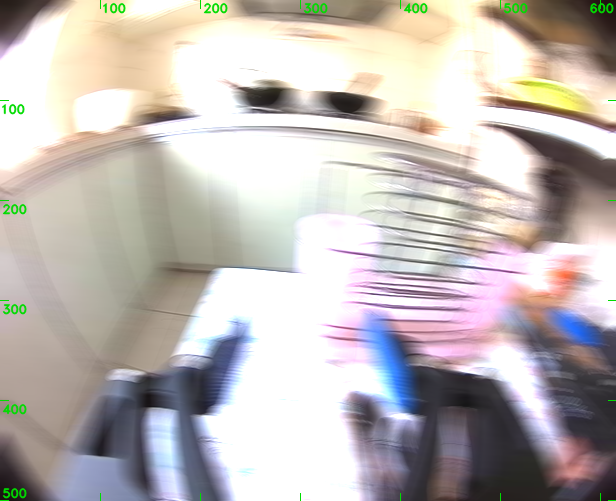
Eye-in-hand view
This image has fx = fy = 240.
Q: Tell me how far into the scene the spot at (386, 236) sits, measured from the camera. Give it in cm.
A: 110.8 cm
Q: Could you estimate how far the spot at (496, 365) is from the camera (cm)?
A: 25.1 cm
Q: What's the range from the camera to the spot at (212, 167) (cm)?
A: 89.5 cm
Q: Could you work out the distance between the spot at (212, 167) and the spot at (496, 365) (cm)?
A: 109.4 cm
